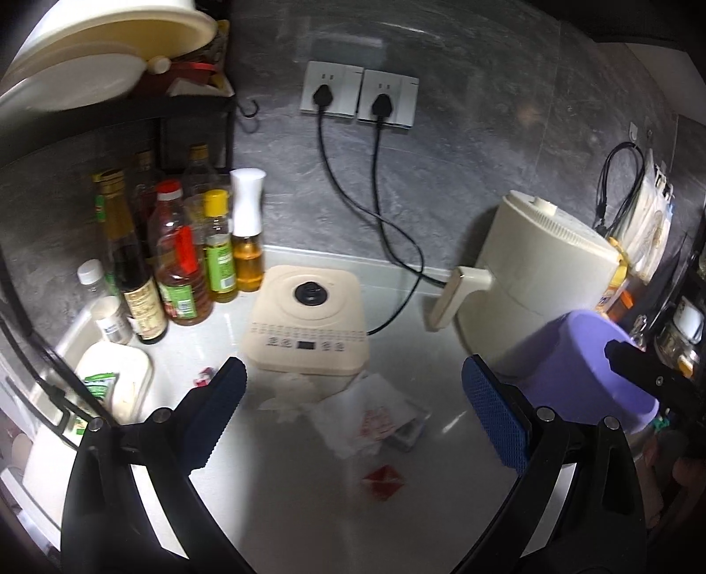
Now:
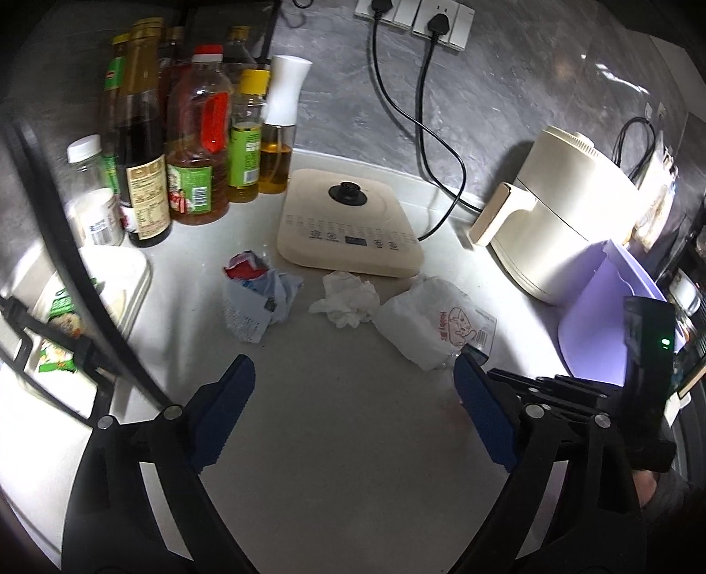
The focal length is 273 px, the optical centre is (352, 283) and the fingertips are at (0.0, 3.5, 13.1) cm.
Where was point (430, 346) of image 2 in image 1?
[350, 442]
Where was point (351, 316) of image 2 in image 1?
[292, 413]
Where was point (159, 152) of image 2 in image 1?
[146, 278]
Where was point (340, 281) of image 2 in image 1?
[289, 382]
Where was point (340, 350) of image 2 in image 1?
[278, 441]
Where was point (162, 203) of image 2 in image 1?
[156, 313]
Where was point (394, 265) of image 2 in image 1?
[337, 367]
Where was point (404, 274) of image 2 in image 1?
[348, 373]
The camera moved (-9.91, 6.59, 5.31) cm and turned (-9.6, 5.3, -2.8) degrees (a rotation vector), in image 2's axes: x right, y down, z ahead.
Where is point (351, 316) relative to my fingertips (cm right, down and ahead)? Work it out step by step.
In image 1: (292, 413)
Lens distortion: too large to triangulate
Depth: about 24.2 cm
Right of the camera = (x - centre x) * depth / focal length = (351 - 352) * 24.2 / 273 = -0.1 cm
Down from the camera = (y - centre y) * depth / focal length = (316 - 283) * 24.2 / 273 = 2.9 cm
From the fingertips = (right, down, depth) - fingertips = (-0.1, 2.9, 24.2) - (0.0, 3.5, 13.1) = (-0.1, -0.6, 11.1) cm
Is that point where the fingertips would close? no
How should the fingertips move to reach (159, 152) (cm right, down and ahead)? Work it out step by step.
In image 1: (146, 278)
Lens distortion: too large to triangulate
Depth: about 19.8 cm
Right of the camera: about -19.3 cm
Down from the camera: about -13.1 cm
From the fingertips = (right, down, depth) - fingertips = (-19.3, -13.1, 19.8) - (0.0, 3.5, 13.1) = (-19.3, -16.6, 6.7) cm
Is that point where the fingertips would close? no
